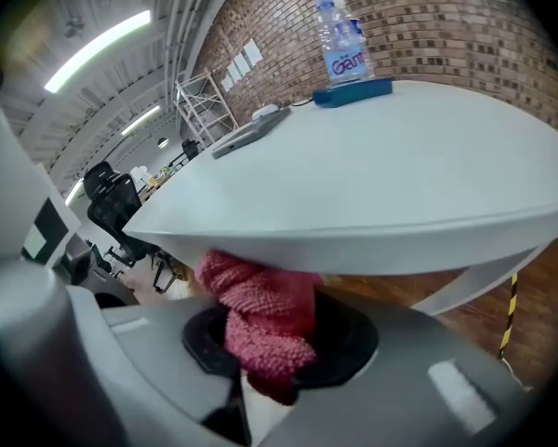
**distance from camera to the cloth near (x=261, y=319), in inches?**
About 2.5 inches.

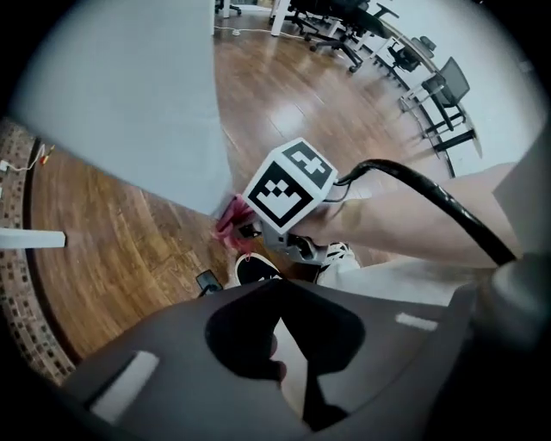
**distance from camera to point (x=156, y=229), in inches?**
About 11.7 inches.

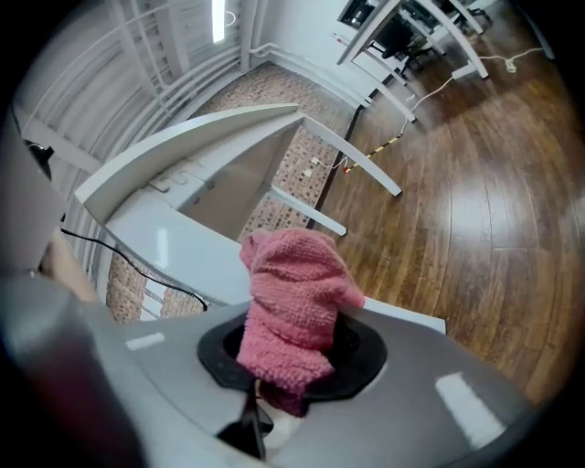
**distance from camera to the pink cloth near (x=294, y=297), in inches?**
About 2.7 inches.

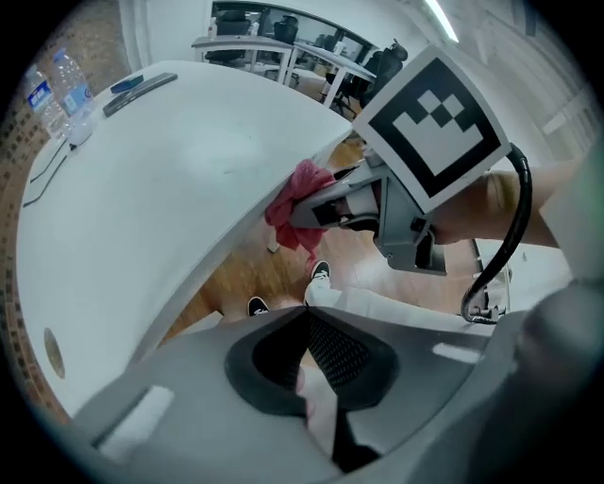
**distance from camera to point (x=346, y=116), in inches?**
About 59.9 inches.

